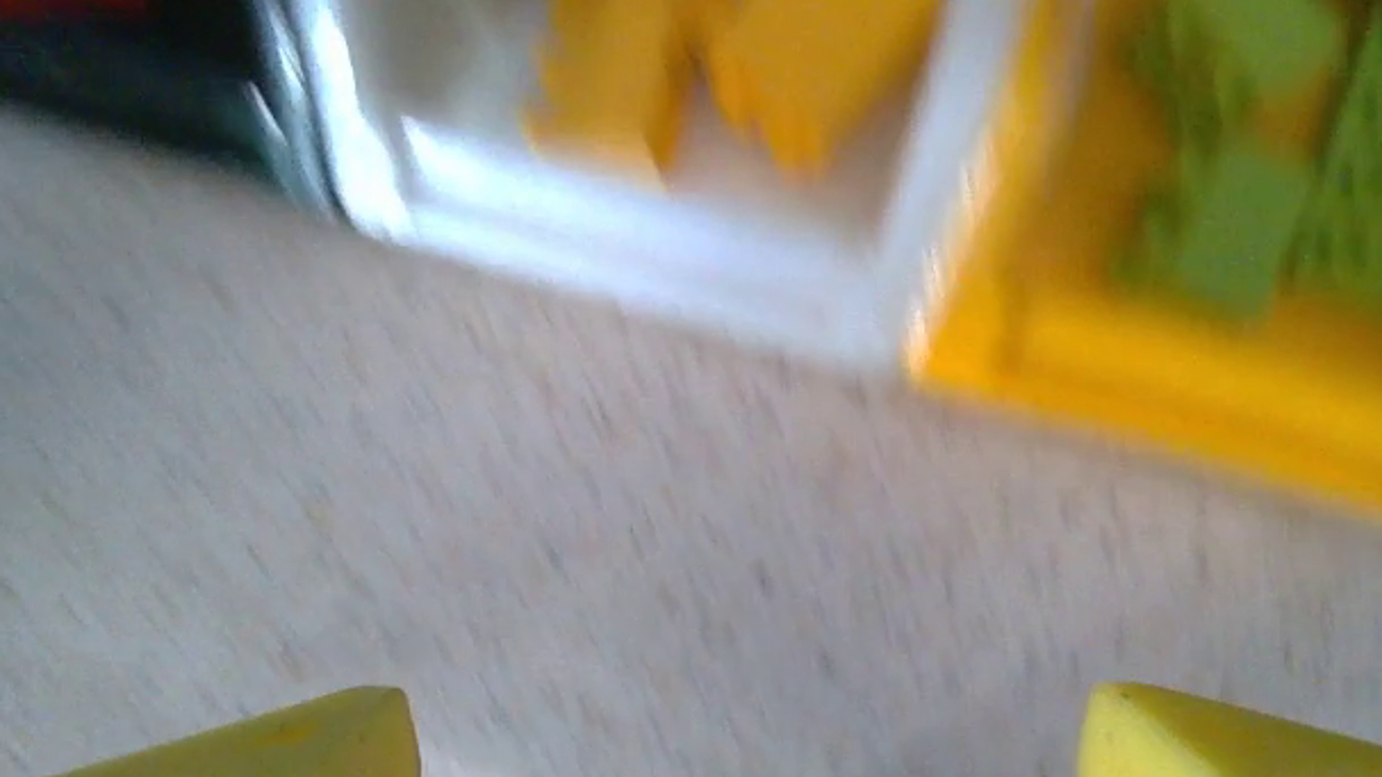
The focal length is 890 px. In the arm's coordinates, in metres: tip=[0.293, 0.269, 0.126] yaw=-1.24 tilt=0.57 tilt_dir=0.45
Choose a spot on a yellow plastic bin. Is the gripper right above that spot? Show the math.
Yellow plastic bin: at (1185, 388)
Where the gripper would land: (781, 606)
Gap right in the image ≈ 0.076 m
Gap up in the image ≈ 0.044 m
Image right, in the arm's axes = (cos(yaw), sin(yaw)) = (cos(-1.24), sin(-1.24)) = (0.325, -0.946)
Image up, in the arm's axes = (-sin(yaw), cos(yaw)) = (0.946, 0.325)
Move = gap right * image right + gap up * image up = 0.076 * (0.325, -0.946) + 0.044 * (0.946, 0.325) = (0.066, -0.058) m
Goal = tip + move = (0.293, 0.269) + (0.066, -0.058) = (0.359, 0.211) m
Distance to move = sqrt(0.066^2 + (-0.058)^2) = 0.088 m
Lined up (within 0.02 m)? 0.088 >= 0.02, so no
